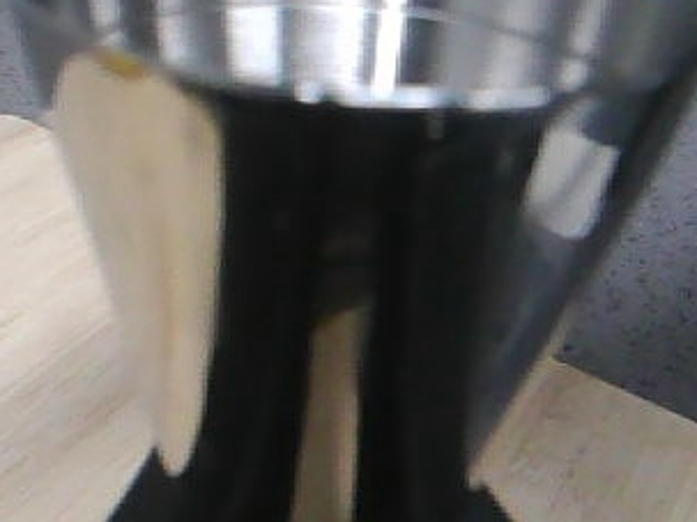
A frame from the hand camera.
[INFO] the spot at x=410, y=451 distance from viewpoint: 73 mm
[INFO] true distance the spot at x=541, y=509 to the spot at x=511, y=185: 206 mm
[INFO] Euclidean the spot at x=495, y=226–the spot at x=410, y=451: 17 mm
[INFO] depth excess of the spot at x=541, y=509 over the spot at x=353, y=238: 196 mm
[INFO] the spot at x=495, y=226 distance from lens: 63 mm
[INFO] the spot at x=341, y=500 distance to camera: 74 mm
